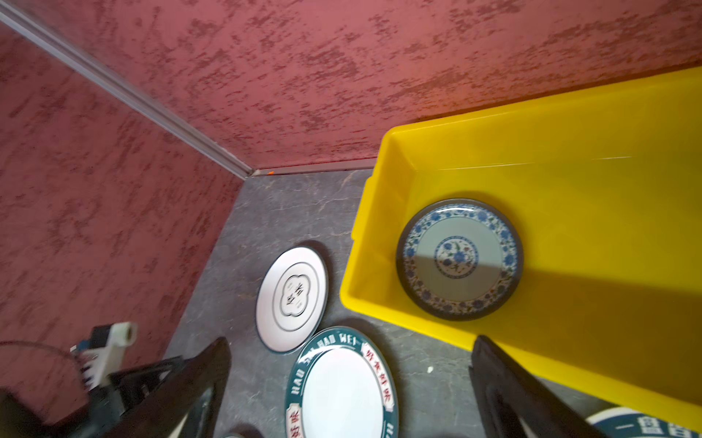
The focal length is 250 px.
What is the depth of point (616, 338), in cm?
22.2
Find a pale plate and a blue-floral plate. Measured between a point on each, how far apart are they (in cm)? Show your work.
Pale plate: pixel (342, 394), depth ≈ 34.2 cm
Blue-floral plate: pixel (459, 248), depth ≈ 32.3 cm
Difference across the image ≈ 24.6 cm
Depth difference = 34.2 − 32.3 = 1.9 cm
Straight-line distance = √(difference across the image² + depth difference²) = √(24.6² + 1.9²) = 24.7 cm
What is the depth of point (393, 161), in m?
0.36
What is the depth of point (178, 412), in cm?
6.8
